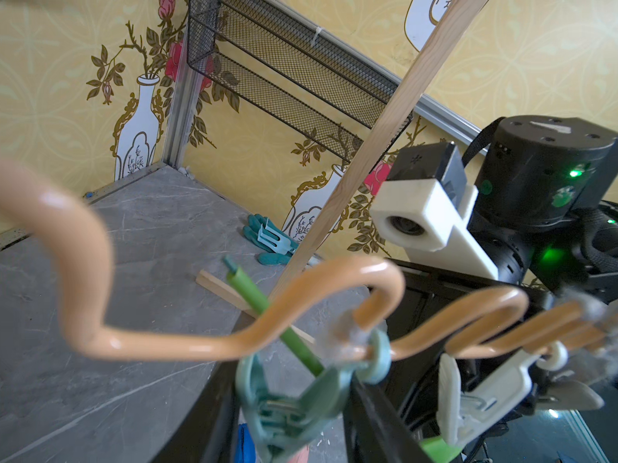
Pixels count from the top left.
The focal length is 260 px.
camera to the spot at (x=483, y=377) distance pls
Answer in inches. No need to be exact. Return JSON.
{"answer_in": 6}
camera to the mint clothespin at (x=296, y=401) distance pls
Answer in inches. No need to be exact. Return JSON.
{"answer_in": 4}
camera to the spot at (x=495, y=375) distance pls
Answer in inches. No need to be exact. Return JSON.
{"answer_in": 5}
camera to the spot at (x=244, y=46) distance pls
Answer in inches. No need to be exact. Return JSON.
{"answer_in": 21}
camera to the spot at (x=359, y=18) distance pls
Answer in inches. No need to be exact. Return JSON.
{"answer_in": 20}
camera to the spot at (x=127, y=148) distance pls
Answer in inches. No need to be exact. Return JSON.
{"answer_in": 21}
